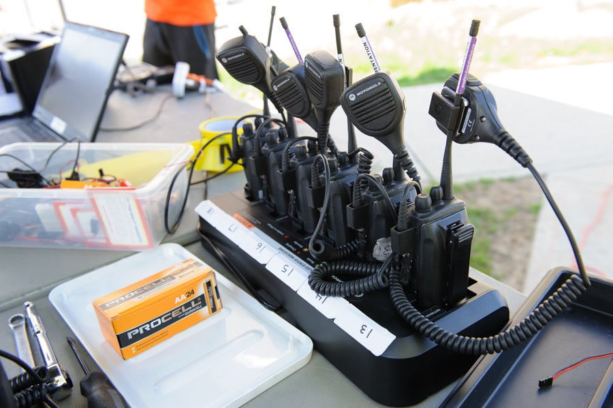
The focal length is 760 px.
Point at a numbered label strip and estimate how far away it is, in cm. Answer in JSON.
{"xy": [296, 277], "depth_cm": 69.8}
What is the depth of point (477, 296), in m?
0.650
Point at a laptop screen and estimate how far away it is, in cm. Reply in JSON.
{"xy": [80, 81], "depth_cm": 117.1}
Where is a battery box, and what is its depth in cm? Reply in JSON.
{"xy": [158, 306], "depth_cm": 68.2}
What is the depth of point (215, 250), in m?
0.826
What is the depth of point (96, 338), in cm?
70.7
